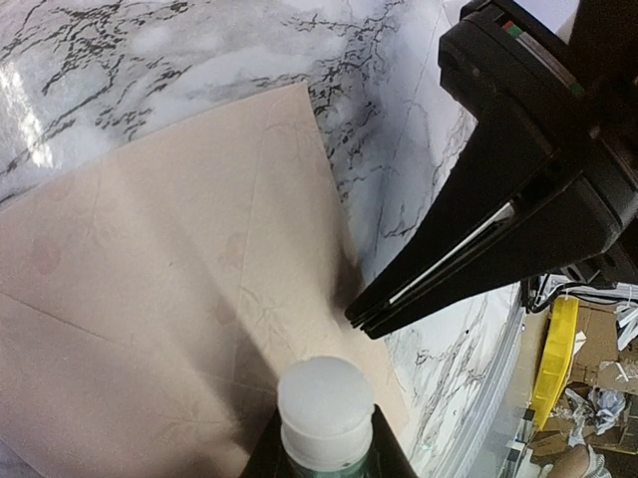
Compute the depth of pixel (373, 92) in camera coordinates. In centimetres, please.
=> Around 11.9 centimetres.
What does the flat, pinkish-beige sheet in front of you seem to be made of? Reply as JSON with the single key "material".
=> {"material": "paper"}
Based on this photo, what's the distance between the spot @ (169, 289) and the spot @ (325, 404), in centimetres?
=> ~4.2 centimetres
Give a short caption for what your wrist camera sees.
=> Black gripper above a marbled surface
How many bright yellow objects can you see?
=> There is one bright yellow object.
